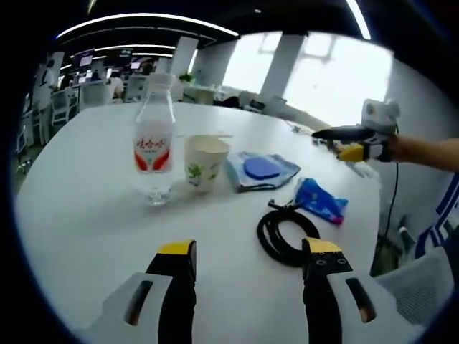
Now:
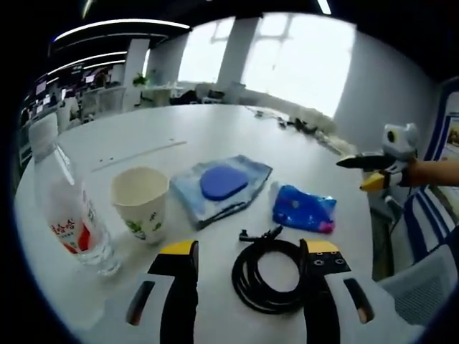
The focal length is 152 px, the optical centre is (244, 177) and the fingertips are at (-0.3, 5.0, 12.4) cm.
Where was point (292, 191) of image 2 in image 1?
[314, 185]
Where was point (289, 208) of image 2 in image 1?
[309, 197]
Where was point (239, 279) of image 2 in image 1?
[262, 231]
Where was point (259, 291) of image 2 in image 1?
[278, 244]
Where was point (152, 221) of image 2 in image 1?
[211, 170]
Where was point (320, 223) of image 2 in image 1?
[331, 215]
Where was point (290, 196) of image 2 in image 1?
[311, 189]
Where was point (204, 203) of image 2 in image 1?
[245, 176]
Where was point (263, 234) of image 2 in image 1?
[286, 204]
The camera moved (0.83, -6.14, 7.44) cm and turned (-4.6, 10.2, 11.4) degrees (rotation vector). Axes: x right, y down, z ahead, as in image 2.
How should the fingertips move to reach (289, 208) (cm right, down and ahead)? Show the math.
In image 1: (309, 197)
Lens distortion: small
Without the rotation = (309, 197) rotated by (4.6, -10.2, -11.4) degrees = (280, 174)
Parallax in y = 174 - 208 = -34 px
Pixels from centre = 174 - 177 = -3 px
Depth = (focal length * move down - pixels from centre * move ahead) / parallax = (152 * (-6.14) - (-3) * 7.44) / (-34) = (-933.28 - (-22.32)) / (-34) = -910.96 / (-34) = 26.8 cm
Right of the camera: about 8.3 cm
Down from the camera: about 5.7 cm
Offset = (right, down, depth) - fingertips = (8.3, 5.7, 26.8) - (-0.3, 5.0, 12.4) = (8.6, 0.7, 14.4) cm
Would the fingertips close on that exact spot? no
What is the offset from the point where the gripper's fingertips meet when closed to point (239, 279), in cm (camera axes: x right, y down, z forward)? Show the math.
In image 1: (262, 231)
Lens distortion: too large to triangulate
Depth by eye: about 14.8 cm
Right of the camera: about -0.6 cm
Down from the camera: about 11.9 cm
Offset = (right, down, depth) - fingertips = (-0.6, 11.9, 14.8) - (-0.3, 5.0, 12.4) = (-0.3, 6.9, 2.4) cm
Would the fingertips close on that exact spot? no
